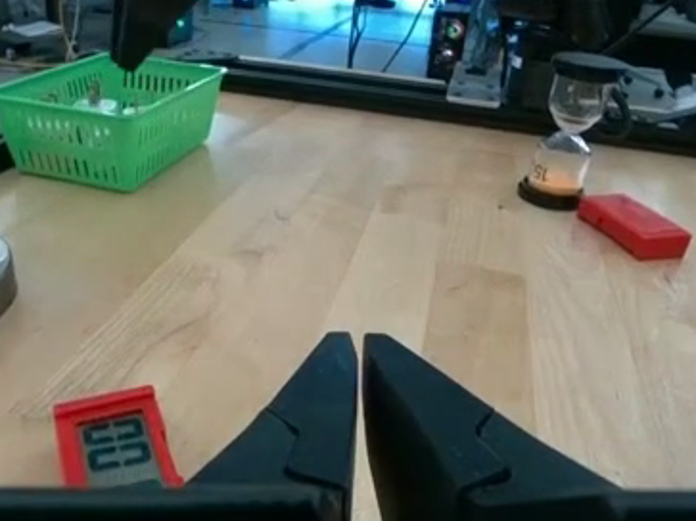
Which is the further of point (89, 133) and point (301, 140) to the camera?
point (301, 140)

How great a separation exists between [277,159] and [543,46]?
0.285 metres

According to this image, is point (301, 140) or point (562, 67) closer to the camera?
point (562, 67)

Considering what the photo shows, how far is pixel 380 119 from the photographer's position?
589 millimetres

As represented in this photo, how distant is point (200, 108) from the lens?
0.467 m

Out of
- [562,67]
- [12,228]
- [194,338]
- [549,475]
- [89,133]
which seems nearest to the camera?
[549,475]

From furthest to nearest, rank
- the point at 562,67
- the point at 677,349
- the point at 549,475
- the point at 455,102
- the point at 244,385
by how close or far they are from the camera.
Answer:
the point at 455,102, the point at 562,67, the point at 677,349, the point at 244,385, the point at 549,475

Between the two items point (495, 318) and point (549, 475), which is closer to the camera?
point (549, 475)

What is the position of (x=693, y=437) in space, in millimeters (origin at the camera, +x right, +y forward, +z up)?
(133, 252, -69)

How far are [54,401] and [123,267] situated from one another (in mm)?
103

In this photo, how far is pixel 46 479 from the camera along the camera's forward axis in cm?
19.7

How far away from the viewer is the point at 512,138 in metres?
0.576

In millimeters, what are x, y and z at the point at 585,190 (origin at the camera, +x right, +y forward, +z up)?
(175, 474, 52)

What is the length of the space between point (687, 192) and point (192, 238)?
0.377 meters

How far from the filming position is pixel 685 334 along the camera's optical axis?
0.317 meters

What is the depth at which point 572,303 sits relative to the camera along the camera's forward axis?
1.090ft

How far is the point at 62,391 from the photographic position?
233 millimetres

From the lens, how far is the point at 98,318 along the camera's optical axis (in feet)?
0.906

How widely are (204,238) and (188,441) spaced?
15.7 centimetres

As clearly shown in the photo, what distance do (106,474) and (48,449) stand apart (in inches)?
1.39

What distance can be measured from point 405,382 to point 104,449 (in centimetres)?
14.7

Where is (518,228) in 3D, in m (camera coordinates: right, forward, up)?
(0.107, 0.405, 0.020)

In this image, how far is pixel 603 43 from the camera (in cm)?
57.6
